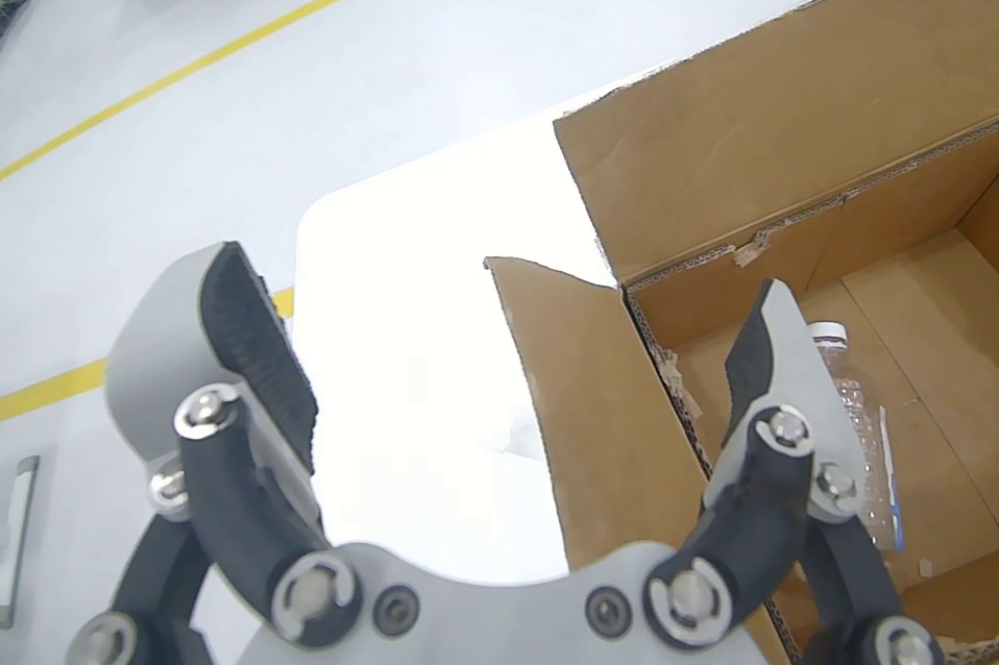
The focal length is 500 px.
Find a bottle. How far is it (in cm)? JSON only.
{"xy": [880, 513], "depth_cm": 30.8}
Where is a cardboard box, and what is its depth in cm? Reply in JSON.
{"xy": [884, 150], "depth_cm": 29.3}
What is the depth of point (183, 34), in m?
2.439
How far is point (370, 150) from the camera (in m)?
1.611
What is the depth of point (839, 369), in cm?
39.5
